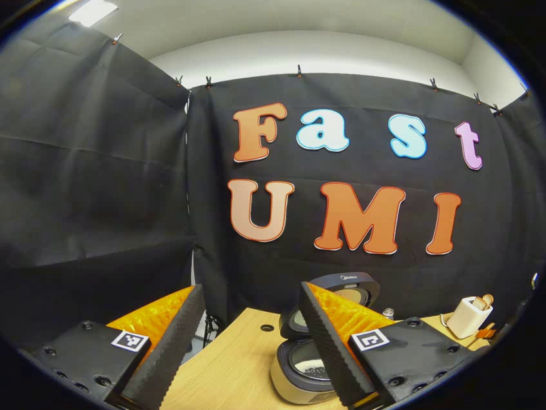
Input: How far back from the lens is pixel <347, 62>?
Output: About 33 inches.
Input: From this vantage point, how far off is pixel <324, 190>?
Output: I'd estimate 33 inches.
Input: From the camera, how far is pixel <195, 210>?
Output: Roughly 40 inches.
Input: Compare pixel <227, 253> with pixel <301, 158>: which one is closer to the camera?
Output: Pixel <301, 158>, it seems.
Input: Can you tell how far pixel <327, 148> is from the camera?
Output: Roughly 33 inches.
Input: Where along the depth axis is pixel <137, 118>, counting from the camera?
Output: Depth: 26 inches.
